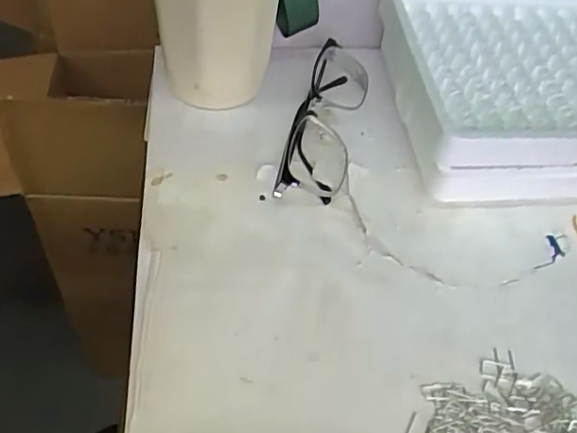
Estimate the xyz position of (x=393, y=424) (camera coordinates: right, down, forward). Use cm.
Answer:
(4.9, 9.7, 28.0)

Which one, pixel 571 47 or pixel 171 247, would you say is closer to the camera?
pixel 171 247

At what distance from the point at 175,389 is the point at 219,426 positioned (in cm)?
2.8

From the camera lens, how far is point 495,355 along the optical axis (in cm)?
30.7

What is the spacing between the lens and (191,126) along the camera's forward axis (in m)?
0.407

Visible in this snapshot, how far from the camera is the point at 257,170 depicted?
0.370 meters

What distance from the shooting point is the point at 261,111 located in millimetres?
416

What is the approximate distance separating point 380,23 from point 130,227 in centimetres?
44.8

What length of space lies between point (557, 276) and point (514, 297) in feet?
0.109

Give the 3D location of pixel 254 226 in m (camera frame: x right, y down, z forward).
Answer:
(-0.019, 0.006, 0.348)

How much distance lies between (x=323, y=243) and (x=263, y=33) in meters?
0.173

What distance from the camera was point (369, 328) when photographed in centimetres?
31.4

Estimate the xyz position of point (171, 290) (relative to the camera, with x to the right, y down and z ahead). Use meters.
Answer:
(-0.061, 0.039, 0.313)

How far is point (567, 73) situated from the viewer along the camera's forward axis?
15.59 inches

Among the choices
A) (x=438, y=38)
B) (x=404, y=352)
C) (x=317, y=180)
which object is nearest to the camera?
(x=404, y=352)

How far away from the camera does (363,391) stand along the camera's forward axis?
11.43 inches

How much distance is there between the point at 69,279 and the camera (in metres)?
0.851

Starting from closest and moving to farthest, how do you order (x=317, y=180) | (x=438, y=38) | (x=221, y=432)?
(x=221, y=432) → (x=317, y=180) → (x=438, y=38)

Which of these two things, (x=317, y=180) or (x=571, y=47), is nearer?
(x=317, y=180)

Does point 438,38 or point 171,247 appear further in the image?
point 438,38

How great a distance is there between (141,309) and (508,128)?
0.764 feet

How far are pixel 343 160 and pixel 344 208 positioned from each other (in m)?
0.037

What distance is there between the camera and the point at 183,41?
43.3 cm
